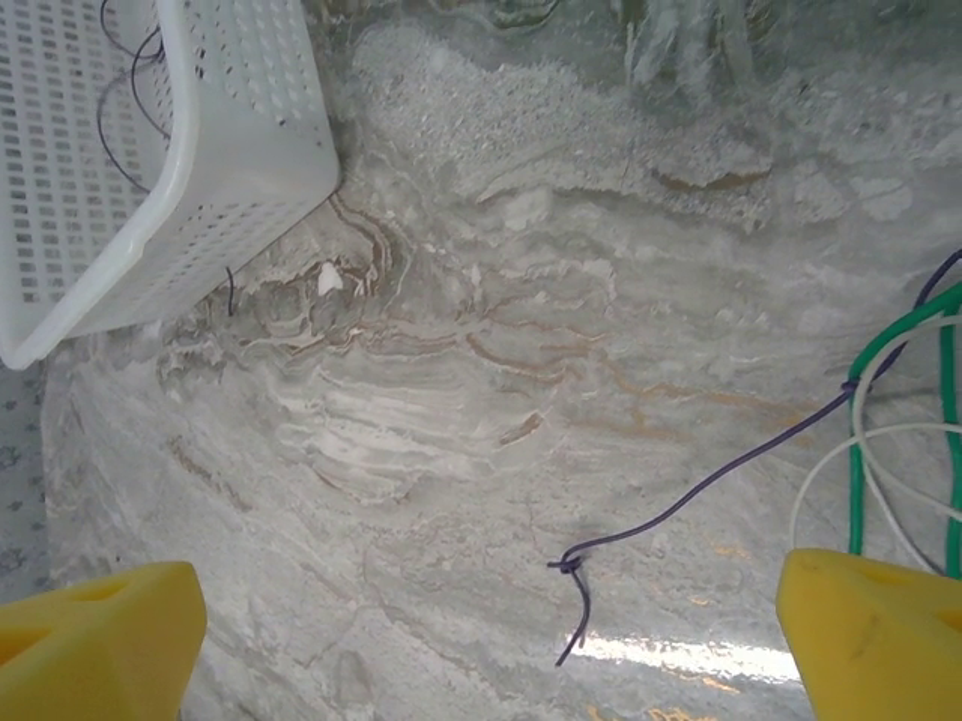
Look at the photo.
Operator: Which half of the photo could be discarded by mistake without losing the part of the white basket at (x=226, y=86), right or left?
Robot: right
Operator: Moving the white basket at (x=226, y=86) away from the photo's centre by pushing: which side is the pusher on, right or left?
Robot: right
